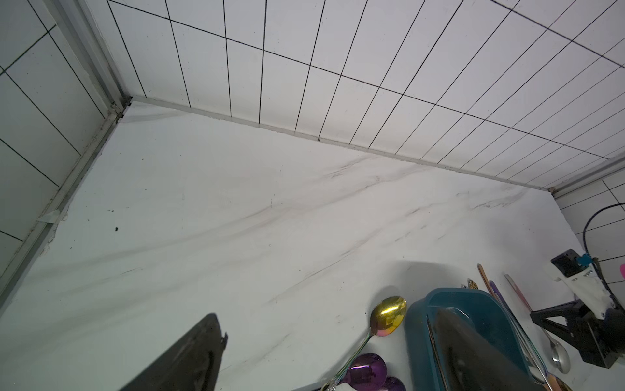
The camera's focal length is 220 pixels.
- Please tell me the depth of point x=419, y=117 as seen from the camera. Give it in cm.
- Somewhere near 46.0 centimetres.
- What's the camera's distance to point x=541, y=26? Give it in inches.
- About 12.8 inches.
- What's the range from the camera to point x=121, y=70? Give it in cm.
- It's about 39.0 centimetres away.
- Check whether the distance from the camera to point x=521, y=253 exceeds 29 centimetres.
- Yes
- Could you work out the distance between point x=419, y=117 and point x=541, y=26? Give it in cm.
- Roughly 20.8 centimetres in a straight line.
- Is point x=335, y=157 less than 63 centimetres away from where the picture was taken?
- Yes
